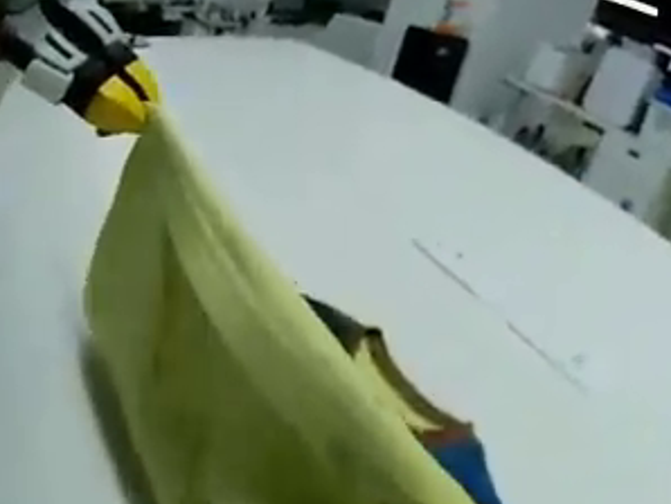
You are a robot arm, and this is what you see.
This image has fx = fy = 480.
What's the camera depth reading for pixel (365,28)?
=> 178.1 centimetres
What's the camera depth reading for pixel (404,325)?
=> 44.5 centimetres
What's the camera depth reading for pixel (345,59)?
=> 182.6 centimetres
